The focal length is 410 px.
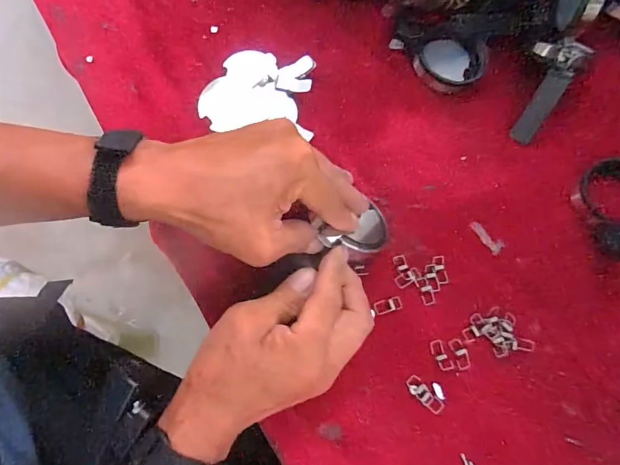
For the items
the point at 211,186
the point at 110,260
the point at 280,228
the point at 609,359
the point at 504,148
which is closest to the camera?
the point at 211,186

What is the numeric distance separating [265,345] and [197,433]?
0.069 m

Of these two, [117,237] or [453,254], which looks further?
[117,237]

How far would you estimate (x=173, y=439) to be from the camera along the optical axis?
0.247 m

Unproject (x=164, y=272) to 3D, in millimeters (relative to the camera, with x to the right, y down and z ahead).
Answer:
(-374, 102, 1005)

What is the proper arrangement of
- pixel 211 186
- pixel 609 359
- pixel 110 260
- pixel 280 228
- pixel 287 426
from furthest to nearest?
pixel 110 260, pixel 609 359, pixel 287 426, pixel 280 228, pixel 211 186

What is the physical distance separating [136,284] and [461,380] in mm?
850

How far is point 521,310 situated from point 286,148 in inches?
10.12

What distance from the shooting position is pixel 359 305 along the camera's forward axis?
0.294 metres

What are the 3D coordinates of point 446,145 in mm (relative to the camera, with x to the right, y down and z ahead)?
(131, -85, 408)

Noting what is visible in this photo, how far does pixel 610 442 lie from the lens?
1.116 feet

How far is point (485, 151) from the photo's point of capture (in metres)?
0.410

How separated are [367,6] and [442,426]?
408 millimetres

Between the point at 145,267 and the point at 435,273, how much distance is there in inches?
32.62

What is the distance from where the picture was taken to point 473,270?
1.213 feet

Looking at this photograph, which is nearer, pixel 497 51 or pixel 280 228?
pixel 280 228

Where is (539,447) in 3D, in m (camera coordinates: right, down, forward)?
(0.178, 0.169, 0.337)

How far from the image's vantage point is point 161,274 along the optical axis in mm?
1001

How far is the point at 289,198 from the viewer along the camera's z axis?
252mm

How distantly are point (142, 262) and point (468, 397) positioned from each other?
2.841 ft

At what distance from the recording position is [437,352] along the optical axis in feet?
1.133

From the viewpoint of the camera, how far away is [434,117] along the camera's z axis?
0.418m

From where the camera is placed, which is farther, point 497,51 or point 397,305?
point 497,51
